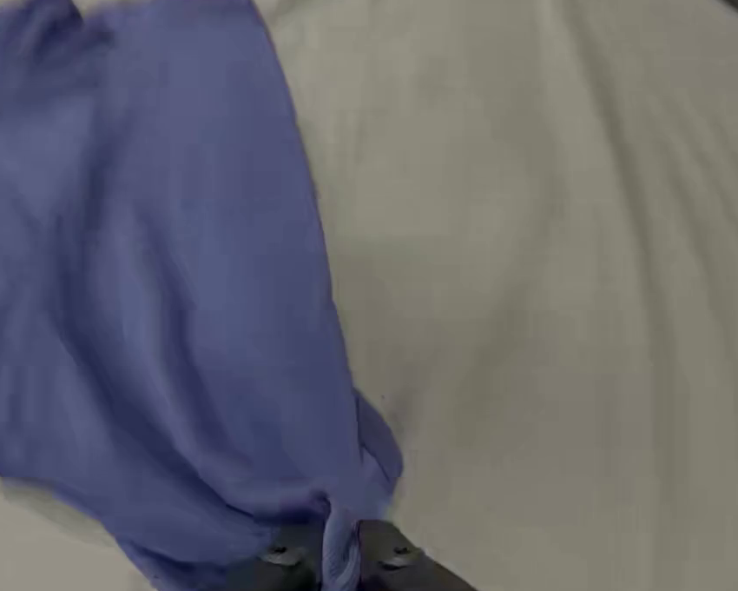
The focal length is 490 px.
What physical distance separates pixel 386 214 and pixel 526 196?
7.3 cm

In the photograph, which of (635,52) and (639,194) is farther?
(635,52)

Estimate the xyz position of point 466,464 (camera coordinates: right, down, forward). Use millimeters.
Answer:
(36, 60, 169)

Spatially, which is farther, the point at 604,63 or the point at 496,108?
the point at 604,63

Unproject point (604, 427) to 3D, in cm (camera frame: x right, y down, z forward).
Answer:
(9.4, 5.1, 17.7)

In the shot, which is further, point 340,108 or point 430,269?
point 340,108

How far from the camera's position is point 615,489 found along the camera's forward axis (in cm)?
16.4

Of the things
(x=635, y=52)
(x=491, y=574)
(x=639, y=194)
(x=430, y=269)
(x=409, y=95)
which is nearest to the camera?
(x=491, y=574)

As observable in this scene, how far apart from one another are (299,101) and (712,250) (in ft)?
0.825

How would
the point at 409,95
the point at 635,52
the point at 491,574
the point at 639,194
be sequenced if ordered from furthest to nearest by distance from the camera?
the point at 635,52
the point at 409,95
the point at 639,194
the point at 491,574

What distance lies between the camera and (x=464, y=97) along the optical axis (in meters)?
0.286

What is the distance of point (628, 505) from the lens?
6.32 inches

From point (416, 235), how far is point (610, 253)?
0.097m

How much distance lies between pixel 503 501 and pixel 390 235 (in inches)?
4.88

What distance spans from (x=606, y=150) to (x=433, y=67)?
0.123 metres

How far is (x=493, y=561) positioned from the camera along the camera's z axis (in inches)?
5.94

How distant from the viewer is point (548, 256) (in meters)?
0.221

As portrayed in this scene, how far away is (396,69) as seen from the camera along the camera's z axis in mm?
302

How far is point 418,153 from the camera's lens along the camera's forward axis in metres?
0.255

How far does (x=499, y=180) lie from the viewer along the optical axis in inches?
9.71

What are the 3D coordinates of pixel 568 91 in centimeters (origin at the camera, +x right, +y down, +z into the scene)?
(13.5, -13.6, 29.8)

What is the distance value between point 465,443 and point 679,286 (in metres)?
0.139

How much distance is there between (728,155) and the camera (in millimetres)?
278
